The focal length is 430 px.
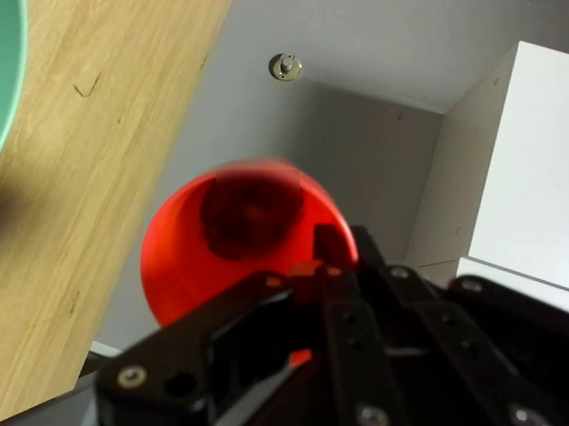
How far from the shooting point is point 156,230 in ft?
0.549

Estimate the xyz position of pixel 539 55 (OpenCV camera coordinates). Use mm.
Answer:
(402, -250, 722)

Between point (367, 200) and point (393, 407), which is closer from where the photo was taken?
point (393, 407)

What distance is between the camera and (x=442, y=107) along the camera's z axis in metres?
1.010

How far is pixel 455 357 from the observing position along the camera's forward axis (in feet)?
0.289

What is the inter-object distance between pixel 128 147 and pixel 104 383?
423mm

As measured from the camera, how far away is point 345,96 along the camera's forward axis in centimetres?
99.5

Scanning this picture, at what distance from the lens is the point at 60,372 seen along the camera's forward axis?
465 millimetres

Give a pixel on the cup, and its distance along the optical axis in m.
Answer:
(185, 267), 0.191 m

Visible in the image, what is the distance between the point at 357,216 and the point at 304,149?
18.9 cm

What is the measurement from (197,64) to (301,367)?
59.3 cm

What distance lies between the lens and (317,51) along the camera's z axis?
99.6 centimetres

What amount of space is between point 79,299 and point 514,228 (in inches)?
24.11

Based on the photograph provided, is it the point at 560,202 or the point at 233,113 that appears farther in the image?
the point at 233,113

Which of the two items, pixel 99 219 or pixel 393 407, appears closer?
pixel 393 407

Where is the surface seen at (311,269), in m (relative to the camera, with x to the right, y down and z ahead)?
(0.008, 0.018, 0.140)

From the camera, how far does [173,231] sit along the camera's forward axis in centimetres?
18.4

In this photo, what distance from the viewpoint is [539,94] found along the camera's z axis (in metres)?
0.712
